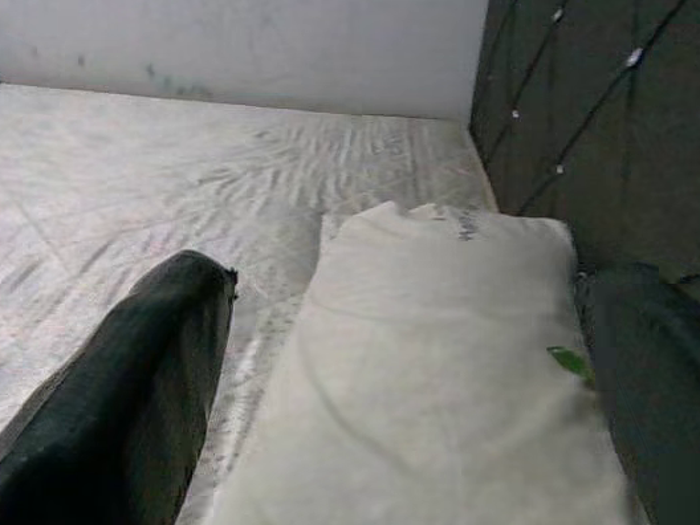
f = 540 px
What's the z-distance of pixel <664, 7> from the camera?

roughly 48.6 cm

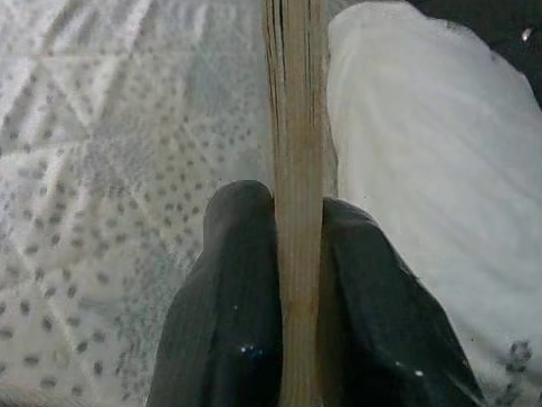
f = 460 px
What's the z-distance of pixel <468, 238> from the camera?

roughly 38.2 cm

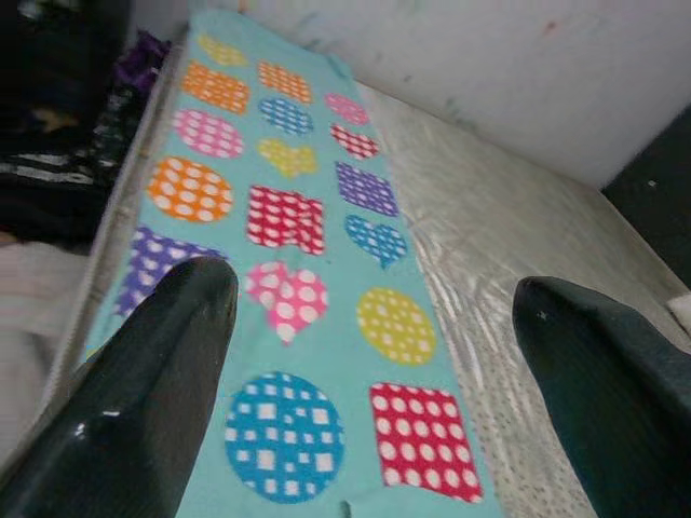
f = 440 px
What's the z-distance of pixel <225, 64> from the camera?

roughly 94.9 cm

